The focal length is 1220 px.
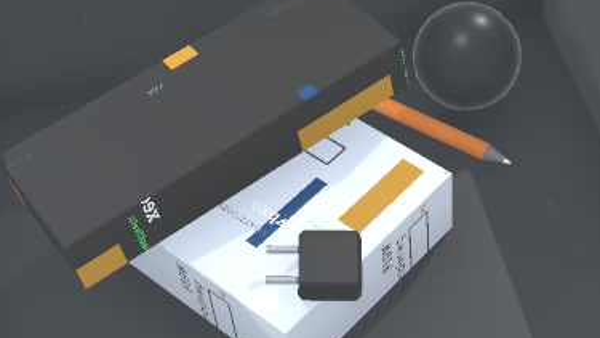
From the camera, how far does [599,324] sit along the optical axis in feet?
2.135

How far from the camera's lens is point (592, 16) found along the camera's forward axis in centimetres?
71.1

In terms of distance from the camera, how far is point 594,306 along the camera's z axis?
65.9cm

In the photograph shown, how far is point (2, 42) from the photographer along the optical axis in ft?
2.485

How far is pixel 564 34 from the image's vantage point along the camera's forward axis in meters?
0.778
